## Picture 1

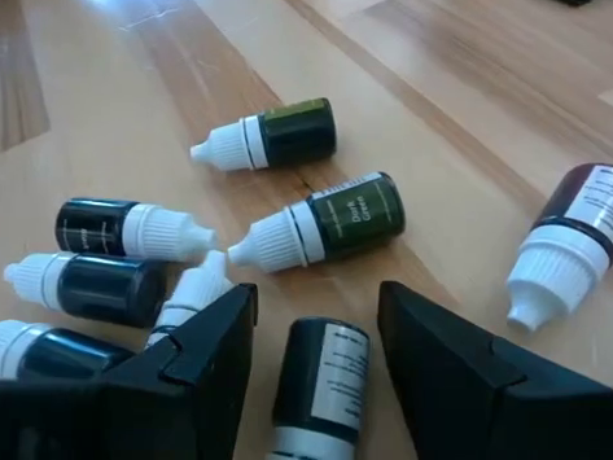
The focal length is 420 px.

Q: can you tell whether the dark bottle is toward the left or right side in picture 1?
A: Left.
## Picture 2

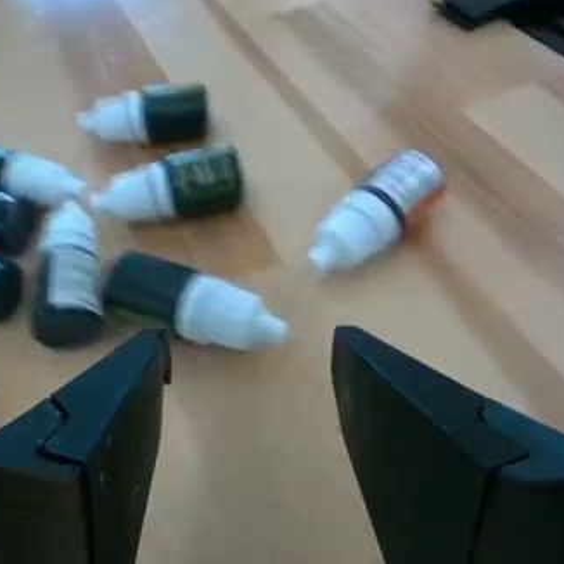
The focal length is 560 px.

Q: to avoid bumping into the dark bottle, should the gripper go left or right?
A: Right.
